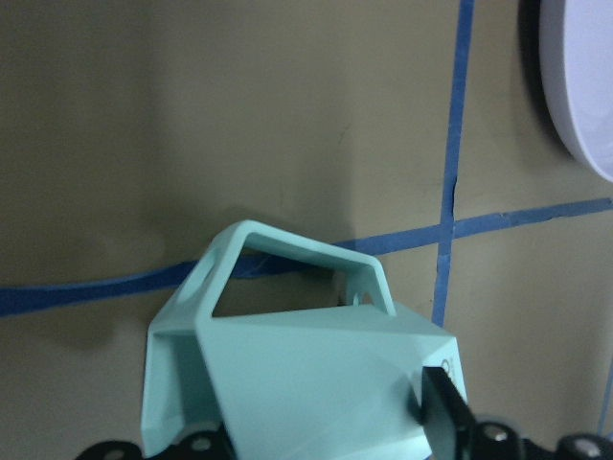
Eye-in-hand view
### I need to know: is the point at 245,175 nearer the camera than the point at 519,422 is?
yes

### What is the depth value of the point at 78,311, in inches?
5.7 inches

### What is the depth value of the point at 280,309, in inches?
7.5 inches

### Compare the depth of the point at 476,247 and the point at 219,333; which is closer to the camera?
the point at 219,333

### Depth reading at the point at 149,45, in inches?
5.5 inches

